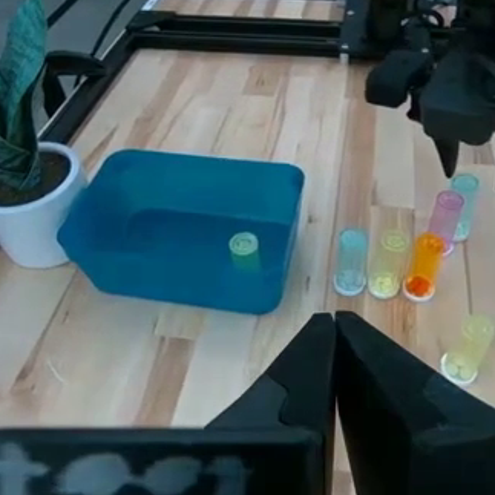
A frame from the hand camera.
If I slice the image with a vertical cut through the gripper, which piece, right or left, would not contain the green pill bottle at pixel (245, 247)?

right

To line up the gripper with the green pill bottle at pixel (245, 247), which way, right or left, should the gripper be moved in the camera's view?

left

